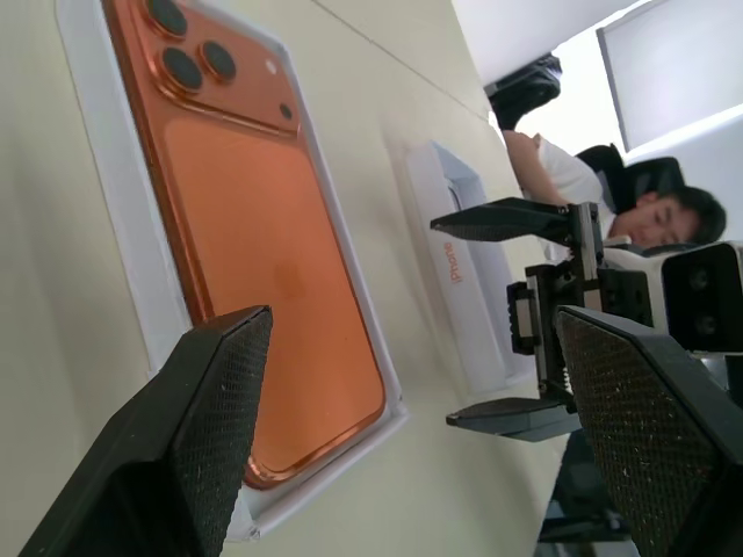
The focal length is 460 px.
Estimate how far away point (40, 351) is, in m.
0.102
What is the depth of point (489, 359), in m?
0.302
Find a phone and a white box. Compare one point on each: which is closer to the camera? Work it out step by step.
Phone: at (213, 98), depth ≈ 14.4 cm
White box: at (473, 272), depth ≈ 31.5 cm
Compare the depths: 14.4 < 31.5
Closer to the camera: phone
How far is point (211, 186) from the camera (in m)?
0.133
